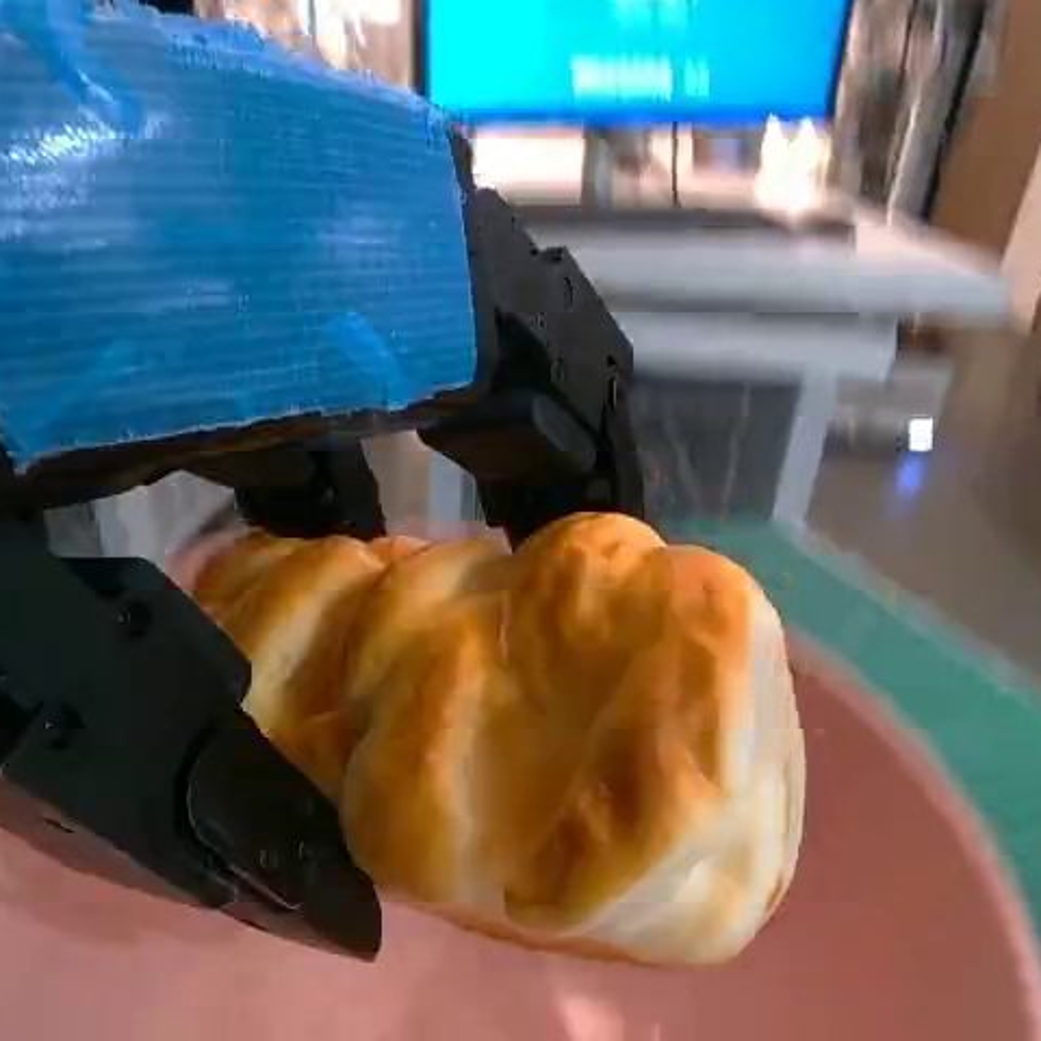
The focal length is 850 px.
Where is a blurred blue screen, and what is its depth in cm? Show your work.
Position in the image: (634, 59)
Edges: (426, 62), (833, 62)
Apparent size = 833 - 426 = 407 px
True size ≈ 48.1 cm
Distance from the camera = focal length * true size / apparent size = 850 * 48.1 / 407 = 100.5 cm
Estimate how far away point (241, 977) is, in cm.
20.3
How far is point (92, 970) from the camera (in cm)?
18.3
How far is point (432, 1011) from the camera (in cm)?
20.4
